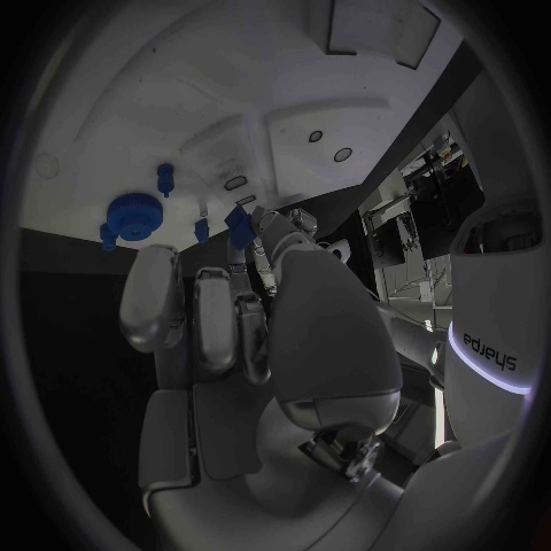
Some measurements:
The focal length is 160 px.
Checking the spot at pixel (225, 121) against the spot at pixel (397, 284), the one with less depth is the spot at pixel (225, 121).
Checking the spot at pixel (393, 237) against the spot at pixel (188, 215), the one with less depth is the spot at pixel (188, 215).
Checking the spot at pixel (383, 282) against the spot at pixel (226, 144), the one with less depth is the spot at pixel (226, 144).
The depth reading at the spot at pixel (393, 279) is 329.1 cm.
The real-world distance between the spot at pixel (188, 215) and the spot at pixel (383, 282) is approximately 466.6 cm.
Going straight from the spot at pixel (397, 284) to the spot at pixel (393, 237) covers 289.8 cm.
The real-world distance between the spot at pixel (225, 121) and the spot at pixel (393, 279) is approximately 453.3 cm.
